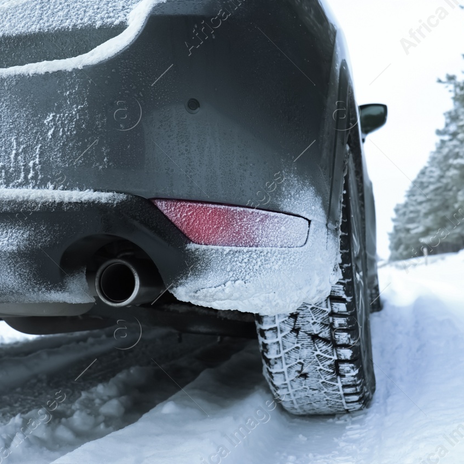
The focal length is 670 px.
How far into the scene is the rear wheel at column 325, row 330, counting from the camera? No need to be exact. Reply in plain English.
The rear wheel at column 325, row 330 is at a depth of 140 centimetres.

I need the actual distance from the rear wheel at column 325, row 330 to the exhaust pipe at column 127, row 282, not the on-screen one. No need to be exact. Reply in plain English.
A string stretched from the rear wheel at column 325, row 330 to the exhaust pipe at column 127, row 282 would measure 46 centimetres.

How far is it from the red tail light at column 233, row 225 over to the point at column 227, row 227? No need to be exact. Reply in plain English.
The actual distance between the red tail light at column 233, row 225 and the point at column 227, row 227 is close to 1 centimetre.

How far off is the exhaust pipe at column 127, row 282 from whoever took this picture? No need to be exact. Reply in plain English.
From the lens, the exhaust pipe at column 127, row 282 is about 117 centimetres away.

What's the 3D distance the point at column 201, row 141 to the point at column 232, row 25? No need to be exact. Reply in plain English.
Straight-line distance, the point at column 201, row 141 to the point at column 232, row 25: 19 centimetres.

For this image, determine the depth of the red tail light at column 233, row 225. No need to be exact. Reply in plain English.
The estimated depth of the red tail light at column 233, row 225 from the camera is 109 centimetres.

Estimate the distance between the camera and the point at column 306, row 121. No need to be exact. Reply in plain English.
In camera coordinates, the point at column 306, row 121 has a depth of 114 centimetres.

Depth to the point at column 227, row 227, please. No need to be exact. Reply in plain English.
From the lens, the point at column 227, row 227 is about 109 centimetres away.

